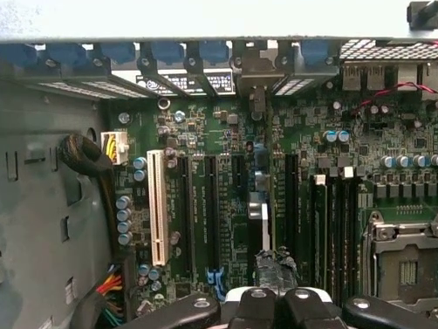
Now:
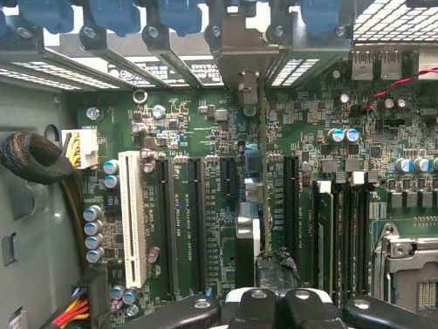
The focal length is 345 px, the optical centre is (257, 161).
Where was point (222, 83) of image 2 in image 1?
[233, 92]
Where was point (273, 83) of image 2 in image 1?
[277, 93]
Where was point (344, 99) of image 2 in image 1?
[336, 106]
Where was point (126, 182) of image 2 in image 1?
[153, 176]
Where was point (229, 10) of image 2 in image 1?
[247, 45]
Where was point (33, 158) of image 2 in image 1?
[85, 155]
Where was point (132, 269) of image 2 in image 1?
[157, 249]
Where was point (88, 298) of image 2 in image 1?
[121, 273]
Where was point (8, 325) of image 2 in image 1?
[64, 290]
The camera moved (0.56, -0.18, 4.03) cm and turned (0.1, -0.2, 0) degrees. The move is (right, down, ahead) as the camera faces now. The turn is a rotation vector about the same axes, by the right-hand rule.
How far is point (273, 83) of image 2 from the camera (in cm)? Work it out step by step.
Same point in image 1: (277, 93)
Lens distortion: small
Without the rotation = (277, 93) rotated by (-0.1, 0.2, 0) degrees = (278, 94)
Shift in y = 94 - 83 = 11 px
Pixels from centre = 94 - 161 = -67 px
Depth = (focal length · move down - pixels from centre · move ahead) / shift = (345 · (-0.18) - (-67) · 4.03) / 11 = (-62.1 - (-270.01)) / 11 = 207.91 / 11 = 18.9 cm
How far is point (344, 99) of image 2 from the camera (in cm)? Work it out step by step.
Same point in image 1: (336, 106)
Lens distortion: small
Without the rotation = (336, 106) rotated by (-0.1, 0.2, 0) degrees = (337, 107)
Shift in y = 107 - 99 = 8 px, too small to triangulate
Depth ≈ 21.5 cm
